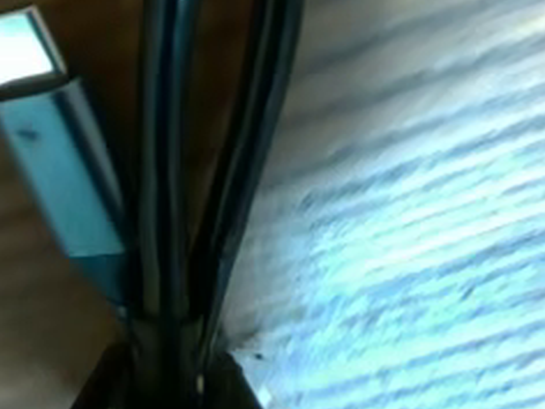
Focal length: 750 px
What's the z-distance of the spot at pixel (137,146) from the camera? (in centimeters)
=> 7.6 centimeters
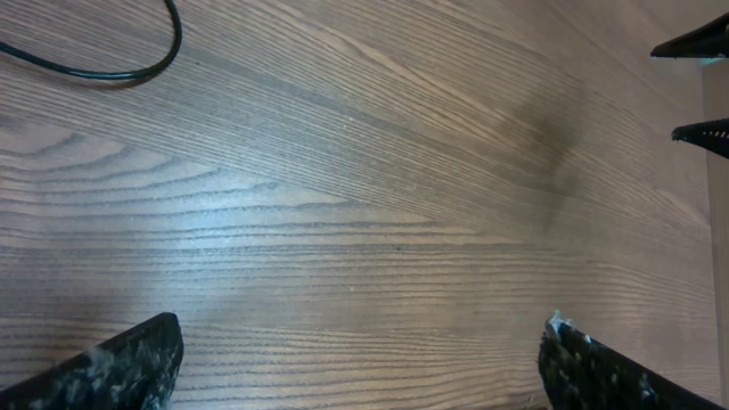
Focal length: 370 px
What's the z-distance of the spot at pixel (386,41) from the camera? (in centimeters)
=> 39.3 centimeters
